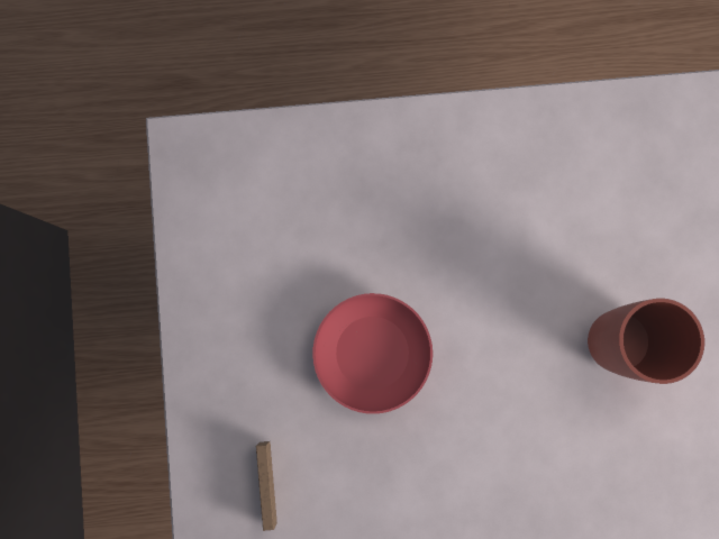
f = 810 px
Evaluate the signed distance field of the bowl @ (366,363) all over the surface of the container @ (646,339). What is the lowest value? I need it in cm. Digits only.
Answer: 14.6
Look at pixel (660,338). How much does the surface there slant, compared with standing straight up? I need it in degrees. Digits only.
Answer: 4
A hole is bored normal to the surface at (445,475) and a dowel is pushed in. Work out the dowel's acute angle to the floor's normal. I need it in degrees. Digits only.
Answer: 0
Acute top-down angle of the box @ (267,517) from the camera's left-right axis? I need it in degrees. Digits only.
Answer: 84
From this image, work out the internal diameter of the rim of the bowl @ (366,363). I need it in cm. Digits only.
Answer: 10.5
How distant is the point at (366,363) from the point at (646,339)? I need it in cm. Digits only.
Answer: 26.4
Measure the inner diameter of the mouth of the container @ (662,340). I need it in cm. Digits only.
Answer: 6.3
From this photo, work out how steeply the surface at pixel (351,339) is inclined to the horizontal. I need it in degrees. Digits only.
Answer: 0
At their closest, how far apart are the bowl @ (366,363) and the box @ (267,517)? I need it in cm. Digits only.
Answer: 7.1
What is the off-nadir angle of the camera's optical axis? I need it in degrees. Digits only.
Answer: 5
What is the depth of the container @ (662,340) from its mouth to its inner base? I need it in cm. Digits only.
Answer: 10.7
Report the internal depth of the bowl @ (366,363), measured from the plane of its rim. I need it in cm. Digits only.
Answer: 2.5
